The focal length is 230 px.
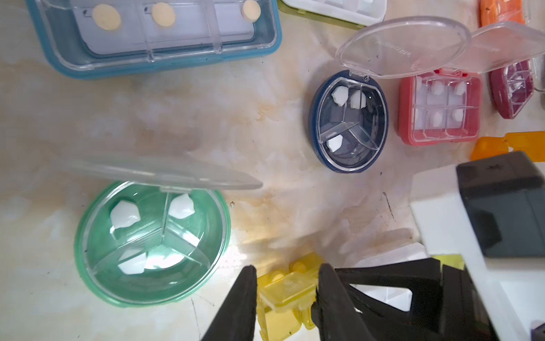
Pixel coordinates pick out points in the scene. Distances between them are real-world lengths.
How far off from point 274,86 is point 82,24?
103mm

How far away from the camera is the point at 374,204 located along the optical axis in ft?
0.697

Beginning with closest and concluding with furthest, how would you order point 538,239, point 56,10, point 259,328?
point 538,239 < point 56,10 < point 259,328

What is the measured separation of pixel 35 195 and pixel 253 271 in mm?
114

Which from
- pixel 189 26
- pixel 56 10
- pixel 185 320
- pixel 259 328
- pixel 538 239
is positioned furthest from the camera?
pixel 259 328

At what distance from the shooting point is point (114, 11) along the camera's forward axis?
108 mm

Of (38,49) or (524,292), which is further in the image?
(38,49)

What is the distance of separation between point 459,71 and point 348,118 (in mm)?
142

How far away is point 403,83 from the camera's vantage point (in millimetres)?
198

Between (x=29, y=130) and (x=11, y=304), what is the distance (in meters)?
0.080

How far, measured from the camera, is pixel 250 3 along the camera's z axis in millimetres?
133

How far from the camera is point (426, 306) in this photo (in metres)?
0.152

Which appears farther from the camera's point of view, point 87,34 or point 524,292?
point 87,34

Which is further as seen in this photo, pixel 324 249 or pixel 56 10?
pixel 324 249

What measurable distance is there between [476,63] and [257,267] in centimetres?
26.0

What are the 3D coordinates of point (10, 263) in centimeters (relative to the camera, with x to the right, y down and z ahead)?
(-12.5, 4.1, 12.0)

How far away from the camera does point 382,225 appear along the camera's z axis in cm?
22.1

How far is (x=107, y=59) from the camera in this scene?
0.112 metres

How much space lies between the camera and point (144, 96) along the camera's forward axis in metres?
0.129

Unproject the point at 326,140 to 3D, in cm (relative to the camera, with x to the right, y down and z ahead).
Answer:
(4.1, -2.1, 16.9)

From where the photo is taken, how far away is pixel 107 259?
12.5cm

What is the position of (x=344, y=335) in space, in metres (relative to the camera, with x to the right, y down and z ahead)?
(0.019, 0.040, 0.064)

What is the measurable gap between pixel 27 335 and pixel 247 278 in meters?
0.128
